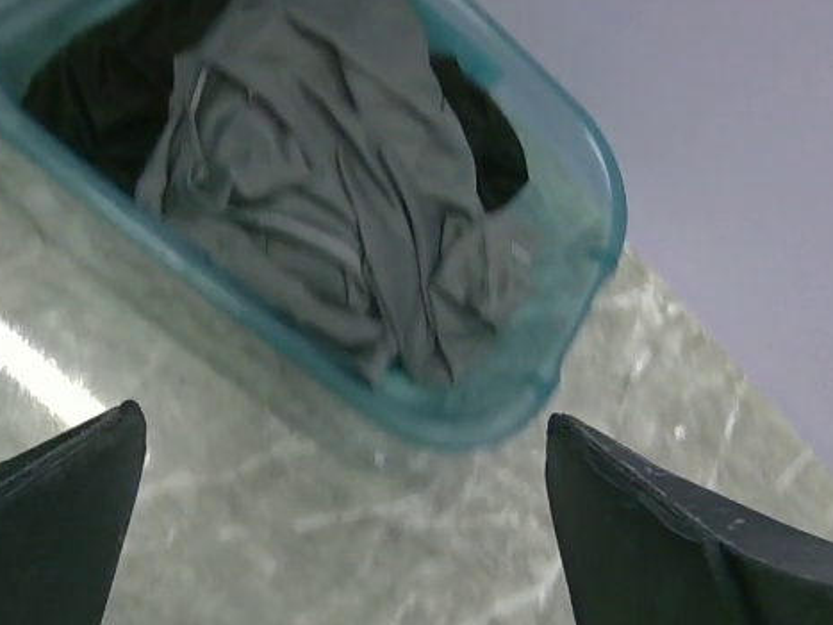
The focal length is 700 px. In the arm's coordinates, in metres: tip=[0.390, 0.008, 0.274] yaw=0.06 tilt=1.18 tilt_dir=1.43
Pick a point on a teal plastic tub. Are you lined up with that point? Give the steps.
Teal plastic tub: at (594, 250)
Where the gripper would land if lowered straight down: (150, 483)
Offset right in the image ≈ 0.243 m
Offset up in the image ≈ 0.149 m
Image right, in the arm's axes = (cos(yaw), sin(yaw)) = (cos(0.06), sin(0.06)) = (0.998, 0.060)
Image up, in the arm's axes = (-sin(yaw), cos(yaw)) = (-0.060, 0.998)
Move = offset right × image right + offset up × image up = 0.243 × (0.998, 0.060) + 0.149 × (-0.060, 0.998) = (0.234, 0.163) m
New position = tip + move = (0.390, 0.008) + (0.234, 0.163) = (0.624, 0.171) m
Length of the move = √(0.234² + 0.163²) = 0.285 m
Lined up (within 0.02 m)? 0.285 ≥ 0.02, so no
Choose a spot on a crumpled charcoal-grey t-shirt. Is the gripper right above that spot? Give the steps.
Crumpled charcoal-grey t-shirt: at (320, 159)
Where the gripper would land if lowered straight down: (150, 483)
Offset right in the image ≈ 0.067 m
Offset up in the image ≈ 0.178 m
Image right, in the arm's axes = (cos(yaw), sin(yaw)) = (cos(0.06), sin(0.06)) = (0.998, 0.060)
Image up, in the arm's axes = (-sin(yaw), cos(yaw)) = (-0.060, 0.998)
Move = offset right × image right + offset up × image up = 0.067 × (0.998, 0.060) + 0.178 × (-0.060, 0.998) = (0.056, 0.182) m
New position = tip + move = (0.390, 0.008) + (0.056, 0.182) = (0.446, 0.190) m
Length of the move = √(0.056² + 0.182²) = 0.190 m
Lined up (within 0.02 m)? 0.190 ≥ 0.02, so no
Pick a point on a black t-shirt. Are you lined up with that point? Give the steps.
Black t-shirt: at (113, 72)
Where the gripper would land if lowered straight down: (150, 483)
Offset right in the image ≈ -0.045 m
Offset up in the image ≈ 0.229 m
Image right, in the arm's axes = (cos(yaw), sin(yaw)) = (cos(0.06), sin(0.06)) = (0.998, 0.060)
Image up, in the arm's axes = (-sin(yaw), cos(yaw)) = (-0.060, 0.998)
Move = offset right × image right + offset up × image up = -0.045 × (0.998, 0.060) + 0.229 × (-0.060, 0.998) = (-0.059, 0.226) m
New position = tip + move = (0.390, 0.008) + (-0.059, 0.226) = (0.331, 0.234) m
Length of the move = √((-0.059)² + 0.226²) = 0.234 m
Lined up (within 0.02 m)? 0.234 ≥ 0.02, so no
